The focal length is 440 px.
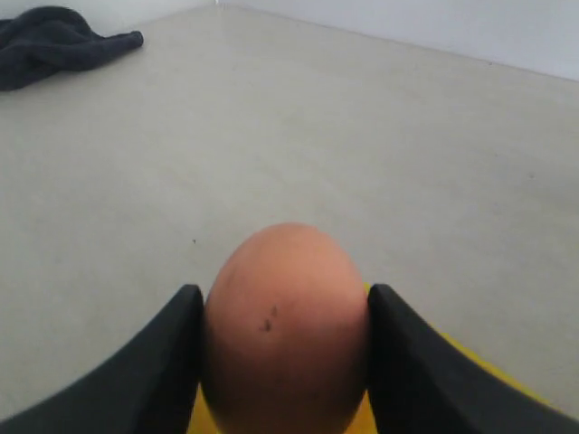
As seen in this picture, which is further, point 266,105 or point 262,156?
point 266,105

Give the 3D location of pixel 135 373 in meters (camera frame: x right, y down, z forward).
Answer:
(-0.026, 0.030, 0.077)

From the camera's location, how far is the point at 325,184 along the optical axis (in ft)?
0.93

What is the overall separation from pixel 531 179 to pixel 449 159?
0.05 m

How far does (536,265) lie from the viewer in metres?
0.21

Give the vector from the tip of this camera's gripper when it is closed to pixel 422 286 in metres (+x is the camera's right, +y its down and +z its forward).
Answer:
(0.063, 0.009, 0.088)

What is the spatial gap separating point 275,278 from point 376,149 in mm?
227

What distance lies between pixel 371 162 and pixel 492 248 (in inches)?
4.00

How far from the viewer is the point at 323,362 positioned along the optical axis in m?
0.10

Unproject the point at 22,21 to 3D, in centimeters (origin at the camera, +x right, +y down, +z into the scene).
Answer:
(-28.9, -19.3, 48.9)

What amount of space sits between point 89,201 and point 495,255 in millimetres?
245

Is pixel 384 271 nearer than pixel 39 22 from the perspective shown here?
Yes

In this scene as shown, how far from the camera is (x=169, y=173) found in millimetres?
313

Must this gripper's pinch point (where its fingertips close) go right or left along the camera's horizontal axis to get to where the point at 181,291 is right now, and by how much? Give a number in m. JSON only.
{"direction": "left", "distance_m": 0.027}

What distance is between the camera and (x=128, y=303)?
218mm

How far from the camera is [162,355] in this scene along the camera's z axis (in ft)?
0.28

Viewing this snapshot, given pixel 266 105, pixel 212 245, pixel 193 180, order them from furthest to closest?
pixel 266 105 → pixel 193 180 → pixel 212 245

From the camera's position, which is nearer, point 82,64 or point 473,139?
point 473,139

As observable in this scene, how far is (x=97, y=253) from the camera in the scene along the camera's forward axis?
25.0cm

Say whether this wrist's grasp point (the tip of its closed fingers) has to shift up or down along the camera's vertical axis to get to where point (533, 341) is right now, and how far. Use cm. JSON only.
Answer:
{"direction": "down", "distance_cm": 2.5}

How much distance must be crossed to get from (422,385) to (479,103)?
1.054 ft

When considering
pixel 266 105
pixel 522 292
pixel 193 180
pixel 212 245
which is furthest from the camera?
pixel 266 105

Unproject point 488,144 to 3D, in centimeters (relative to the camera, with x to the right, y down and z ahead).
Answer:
(13.5, -3.7, 30.4)

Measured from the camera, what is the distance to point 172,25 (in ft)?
2.09

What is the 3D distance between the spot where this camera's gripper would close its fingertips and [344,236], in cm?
12.6

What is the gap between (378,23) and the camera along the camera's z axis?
1.661ft

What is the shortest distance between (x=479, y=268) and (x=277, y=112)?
0.718 ft
